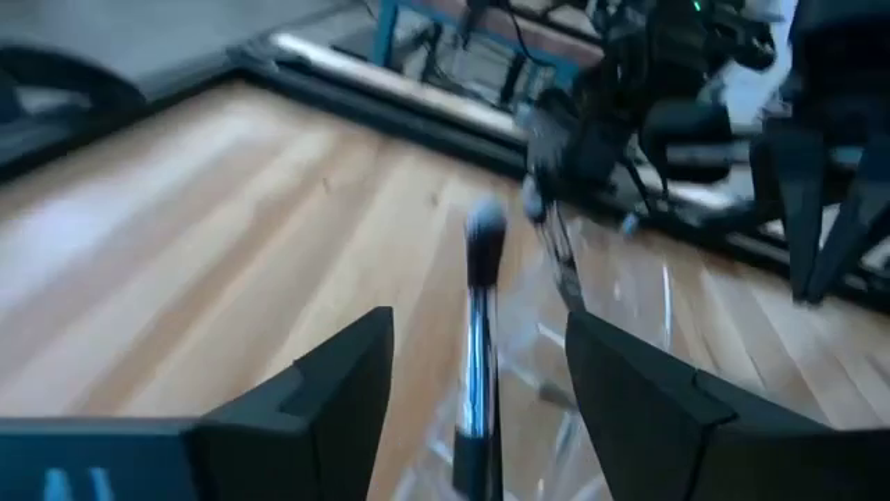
To be level with the silver ferrule @ x=477, y=404, the gripper must still advance 0.8 inches.
The lateral and vertical move bringing the gripper in line with the silver ferrule @ x=477, y=404 is 0.0 inches to the left and 1.4 inches down.
